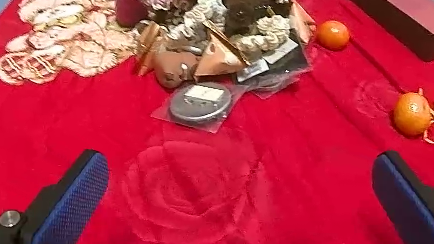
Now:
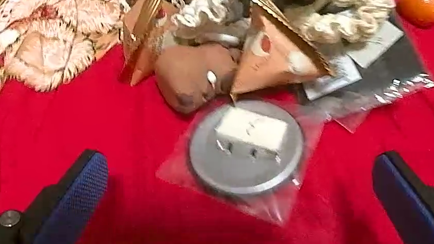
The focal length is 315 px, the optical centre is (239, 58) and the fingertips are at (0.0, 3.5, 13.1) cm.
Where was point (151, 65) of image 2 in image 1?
[152, 62]
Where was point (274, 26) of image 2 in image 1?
[217, 39]
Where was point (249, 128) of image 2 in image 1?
[203, 93]
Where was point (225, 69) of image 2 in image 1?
[192, 64]
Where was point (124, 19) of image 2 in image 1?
[136, 41]
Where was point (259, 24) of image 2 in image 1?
[210, 38]
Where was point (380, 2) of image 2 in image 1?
[282, 27]
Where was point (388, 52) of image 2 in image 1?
[287, 55]
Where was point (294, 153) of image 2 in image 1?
[225, 102]
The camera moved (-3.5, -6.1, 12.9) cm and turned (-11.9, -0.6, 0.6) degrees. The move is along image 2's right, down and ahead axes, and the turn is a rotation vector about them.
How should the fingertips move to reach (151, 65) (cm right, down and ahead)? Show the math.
In image 1: (152, 62)
Lens distortion: small
Without the rotation = (152, 62) rotated by (11.9, 0.6, -0.6) degrees = (154, -3)
Shift in y = -3 - 65 = -68 px
Pixels from centre = -3 - 58 = -61 px
Depth = (focal length * move down - pixels from centre * move ahead) / shift = (315 * (-6.1) - (-61) * 12.9) / (-68) = (-1921.5 - (-786.9)) / (-68) = -1134.6 / (-68) = 16.7 cm
Right of the camera ≈ -4.8 cm
Down from the camera ≈ 0.4 cm
Offset = (right, down, depth) - fingertips = (-4.8, 0.4, 16.7) - (0.0, 3.5, 13.1) = (-4.8, -3.1, 3.6) cm
Would the fingertips close on that exact spot? no
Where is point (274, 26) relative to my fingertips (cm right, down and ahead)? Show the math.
In image 1: (217, 39)
Lens distortion: small
Without the rotation = (217, 39) rotated by (11.9, 0.6, -0.6) degrees = (219, -28)
Shift in x = 219 - 274 = -55 px
Pixels from centre = 219 - 239 = -20 px
Depth = (focal length * move right - pixels from centre * move ahead) / shift = (315 * (-3.5) - (-20) * 12.9) / (-55) = (-1102.5 - (-258)) / (-55) = -844.5 / (-55) = 15.4 cm
Right of the camera = (x - centre x) * depth / focal length = (274 - 239) * 15.4 / 315 = 1.7 cm
Down from the camera = (y - centre y) * depth / focal length = (26 - 58) * 15.4 / 315 = -1.6 cm
Offset = (right, down, depth) - fingertips = (1.7, -1.6, 15.4) - (0.0, 3.5, 13.1) = (1.7, -5.1, 2.3) cm
Would the fingertips close on that exact spot? no
